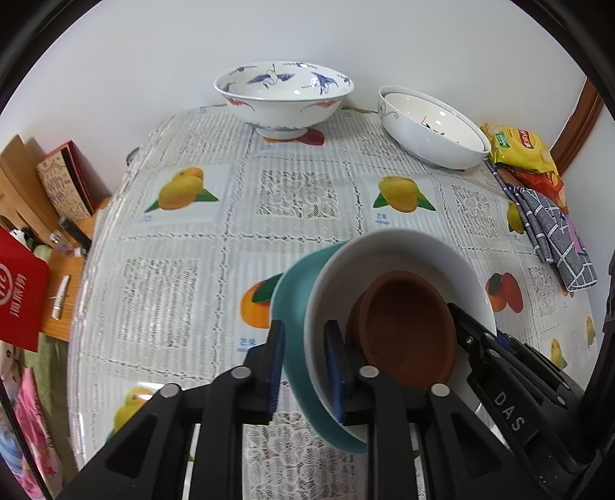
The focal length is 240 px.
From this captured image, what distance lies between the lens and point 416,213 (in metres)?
0.237

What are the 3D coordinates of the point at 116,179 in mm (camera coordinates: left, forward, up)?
(460, 415, 215)

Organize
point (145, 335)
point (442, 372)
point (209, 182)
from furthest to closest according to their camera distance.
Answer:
point (209, 182), point (145, 335), point (442, 372)

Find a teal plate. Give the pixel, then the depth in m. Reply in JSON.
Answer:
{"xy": [292, 308], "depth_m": 0.141}

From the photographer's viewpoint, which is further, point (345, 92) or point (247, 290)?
point (345, 92)

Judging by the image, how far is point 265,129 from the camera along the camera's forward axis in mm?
248

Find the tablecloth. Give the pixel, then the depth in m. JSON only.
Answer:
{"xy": [300, 200], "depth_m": 0.229}

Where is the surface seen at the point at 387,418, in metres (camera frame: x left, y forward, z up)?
(-0.024, 0.056, -0.044)

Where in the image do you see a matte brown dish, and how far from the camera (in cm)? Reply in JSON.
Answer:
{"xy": [408, 327], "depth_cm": 12.3}

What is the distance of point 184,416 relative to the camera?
0.198ft

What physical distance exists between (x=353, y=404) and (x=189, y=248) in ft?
0.606

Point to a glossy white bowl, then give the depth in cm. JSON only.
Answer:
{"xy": [404, 254], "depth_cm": 13.5}

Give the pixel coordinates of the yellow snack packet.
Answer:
[519, 148]

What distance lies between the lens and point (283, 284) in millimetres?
147

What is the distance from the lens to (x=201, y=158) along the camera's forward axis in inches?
9.93

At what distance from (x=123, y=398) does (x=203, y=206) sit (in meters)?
0.196

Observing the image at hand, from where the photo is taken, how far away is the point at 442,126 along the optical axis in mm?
316

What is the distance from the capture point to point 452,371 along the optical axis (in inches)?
4.66

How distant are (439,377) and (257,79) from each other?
0.412 metres

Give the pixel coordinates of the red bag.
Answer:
[19, 296]

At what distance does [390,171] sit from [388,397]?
273 millimetres

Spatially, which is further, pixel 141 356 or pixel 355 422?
pixel 141 356

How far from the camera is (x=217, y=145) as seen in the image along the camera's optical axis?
0.872ft
